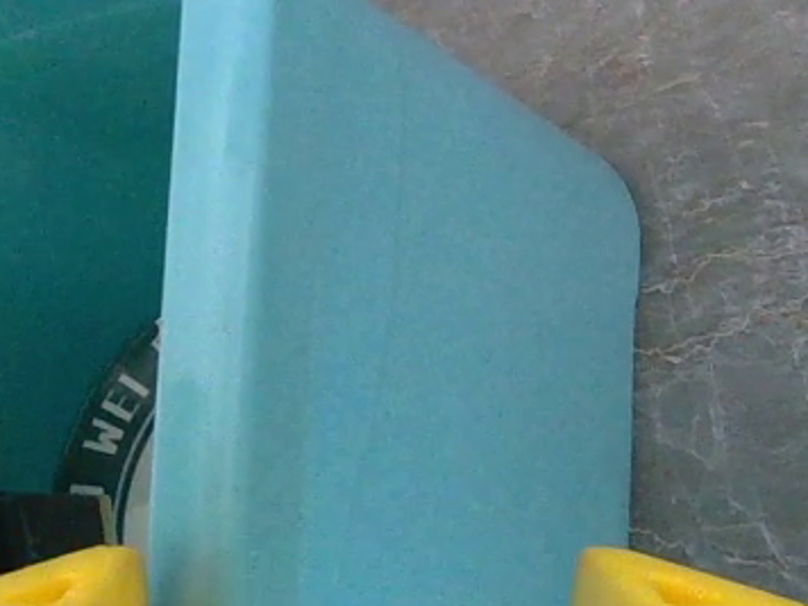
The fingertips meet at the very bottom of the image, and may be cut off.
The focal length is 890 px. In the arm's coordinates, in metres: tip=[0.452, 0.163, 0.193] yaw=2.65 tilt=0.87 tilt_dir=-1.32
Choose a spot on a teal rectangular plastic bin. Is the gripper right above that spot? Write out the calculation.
Teal rectangular plastic bin: pixel (48, 46)
Where the gripper would land: (777, 471)
Gap right in the image ≈ -0.135 m
Gap up in the image ≈ 0.107 m
Image right, in the arm's axes = (cos(yaw), sin(yaw)) = (cos(2.65), sin(2.65)) = (-0.882, 0.472)
Image up, in the arm's axes = (-sin(yaw), cos(yaw)) = (-0.472, -0.882)
Move = gap right × image right + gap up × image up = -0.135 × (-0.882, 0.472) + 0.107 × (-0.472, -0.882) = (0.069, -0.158) m
Target = tip + move = (0.452, 0.163) + (0.069, -0.158) = (0.521, 0.005) m
Distance to move = √(0.069² + (-0.158)²) = 0.172 m
Lined up (within 0.02 m)? 0.172 ≥ 0.02, so no
